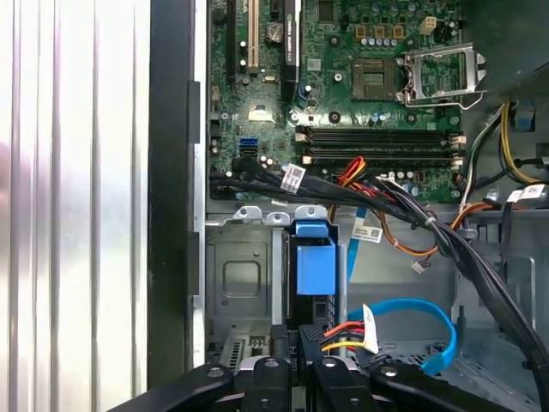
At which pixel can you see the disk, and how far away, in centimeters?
(313, 262), 18.4 centimeters

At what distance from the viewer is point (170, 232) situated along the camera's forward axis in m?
0.17

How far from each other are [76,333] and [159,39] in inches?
11.84

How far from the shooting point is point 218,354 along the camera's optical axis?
0.33 metres

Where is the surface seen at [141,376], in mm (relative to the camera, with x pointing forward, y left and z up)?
(335, 130, -166)

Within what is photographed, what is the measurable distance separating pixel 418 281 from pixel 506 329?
0.12 m

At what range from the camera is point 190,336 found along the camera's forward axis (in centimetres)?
16.9

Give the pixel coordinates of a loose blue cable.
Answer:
(403, 304)

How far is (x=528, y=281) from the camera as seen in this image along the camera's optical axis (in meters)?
0.25

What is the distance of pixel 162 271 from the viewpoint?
0.541ft

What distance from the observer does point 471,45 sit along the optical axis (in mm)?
309

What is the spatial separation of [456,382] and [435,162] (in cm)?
19.1

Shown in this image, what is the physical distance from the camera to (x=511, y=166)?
30.4 centimetres

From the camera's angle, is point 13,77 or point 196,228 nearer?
point 196,228

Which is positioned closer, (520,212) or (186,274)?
(186,274)

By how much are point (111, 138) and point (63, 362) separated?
0.23 m

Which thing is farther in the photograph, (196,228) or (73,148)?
(73,148)

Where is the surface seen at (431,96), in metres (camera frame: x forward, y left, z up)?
(0.319, -0.150, 0.107)

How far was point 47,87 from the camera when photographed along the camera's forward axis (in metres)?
0.34
